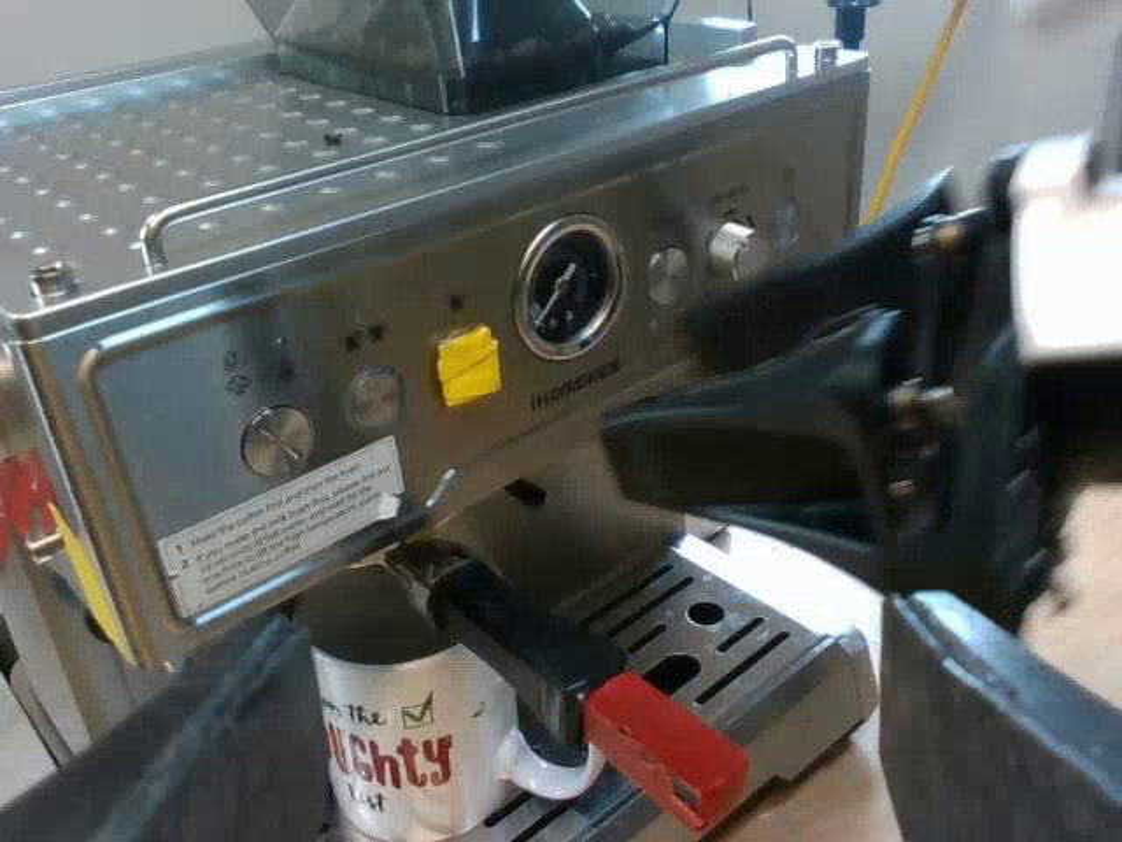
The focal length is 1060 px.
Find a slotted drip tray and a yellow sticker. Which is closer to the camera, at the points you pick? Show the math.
Slotted drip tray: pixel (737, 641), depth ≈ 51.8 cm
Yellow sticker: pixel (468, 365), depth ≈ 30.9 cm
Depths: 30.9 < 51.8
Closer: yellow sticker
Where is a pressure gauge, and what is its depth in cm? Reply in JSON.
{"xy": [567, 286], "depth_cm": 33.2}
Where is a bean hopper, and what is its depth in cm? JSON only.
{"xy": [456, 44], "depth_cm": 34.6}
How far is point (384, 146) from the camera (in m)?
0.330
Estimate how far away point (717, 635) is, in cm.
52.2
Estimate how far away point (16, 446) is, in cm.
28.4
